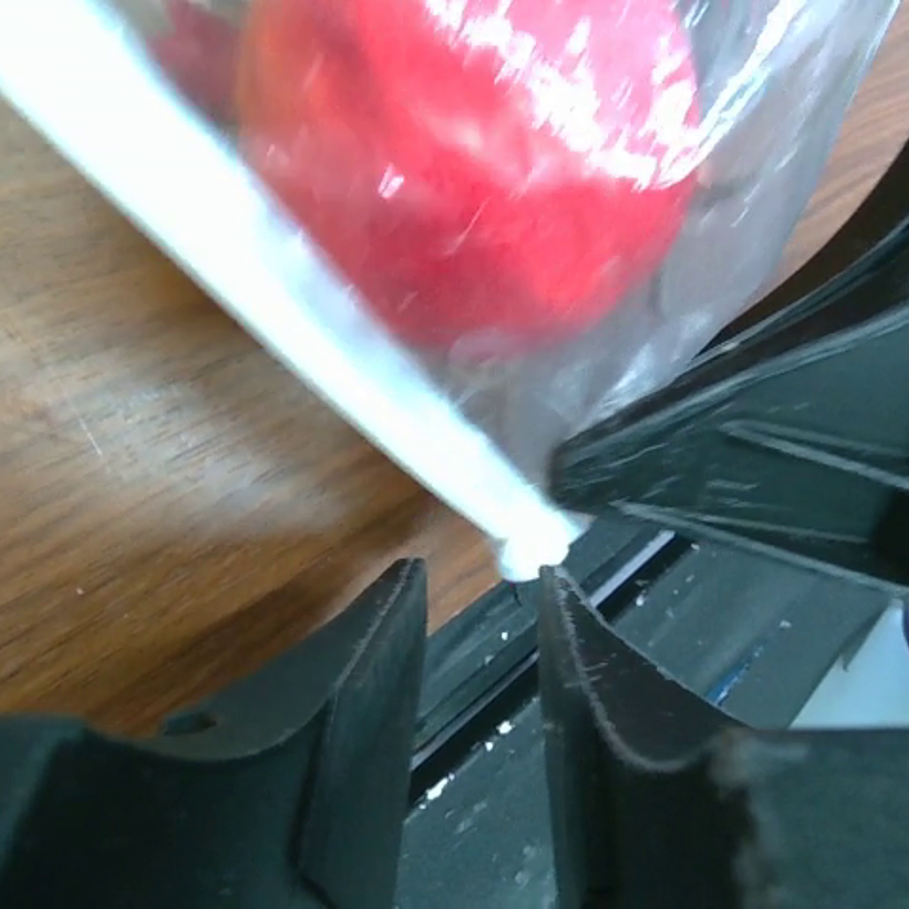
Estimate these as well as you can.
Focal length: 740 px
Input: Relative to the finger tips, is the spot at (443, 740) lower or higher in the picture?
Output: Lower
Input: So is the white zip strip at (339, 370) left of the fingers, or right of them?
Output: Left
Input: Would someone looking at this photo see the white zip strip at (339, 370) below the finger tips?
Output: No
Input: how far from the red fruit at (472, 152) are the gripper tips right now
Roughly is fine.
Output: 0.08 metres
